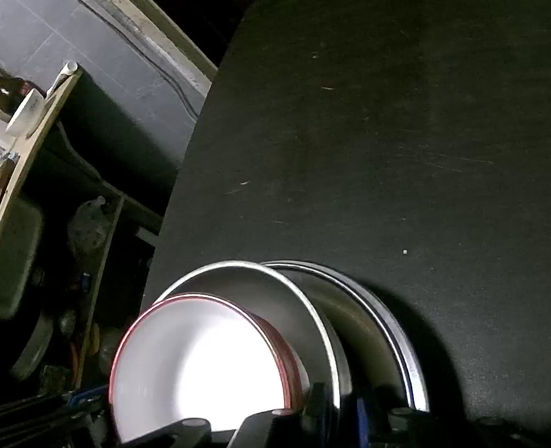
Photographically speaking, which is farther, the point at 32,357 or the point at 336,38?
the point at 32,357

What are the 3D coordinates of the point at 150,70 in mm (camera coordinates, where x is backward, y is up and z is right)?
(-926, 382, -313)

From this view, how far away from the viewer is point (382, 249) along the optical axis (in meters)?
0.221

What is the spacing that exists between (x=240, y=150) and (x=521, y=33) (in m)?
0.241

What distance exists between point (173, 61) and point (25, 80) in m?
0.457

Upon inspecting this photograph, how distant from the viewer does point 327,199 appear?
26.0 cm

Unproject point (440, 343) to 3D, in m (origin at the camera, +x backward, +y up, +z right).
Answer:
(-0.178, -0.056, 0.079)

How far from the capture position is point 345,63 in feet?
1.056

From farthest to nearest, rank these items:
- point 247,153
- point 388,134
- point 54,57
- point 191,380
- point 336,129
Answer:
point 54,57
point 247,153
point 336,129
point 388,134
point 191,380

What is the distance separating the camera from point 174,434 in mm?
82

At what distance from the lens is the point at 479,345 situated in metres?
0.168

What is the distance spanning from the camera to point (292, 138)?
308mm

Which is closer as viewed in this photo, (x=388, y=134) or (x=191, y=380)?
(x=191, y=380)

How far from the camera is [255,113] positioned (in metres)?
0.351

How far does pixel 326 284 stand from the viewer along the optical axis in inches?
6.81

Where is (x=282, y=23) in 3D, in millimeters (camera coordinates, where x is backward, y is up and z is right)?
(-419, 224, 0)

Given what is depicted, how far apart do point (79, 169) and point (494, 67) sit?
110.9 centimetres

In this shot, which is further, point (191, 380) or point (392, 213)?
point (392, 213)

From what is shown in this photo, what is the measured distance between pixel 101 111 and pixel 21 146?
0.258 metres

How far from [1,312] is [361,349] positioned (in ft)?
3.222

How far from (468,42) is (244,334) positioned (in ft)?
0.866

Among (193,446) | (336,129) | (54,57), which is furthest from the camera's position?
(54,57)

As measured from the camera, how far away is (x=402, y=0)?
1.095ft
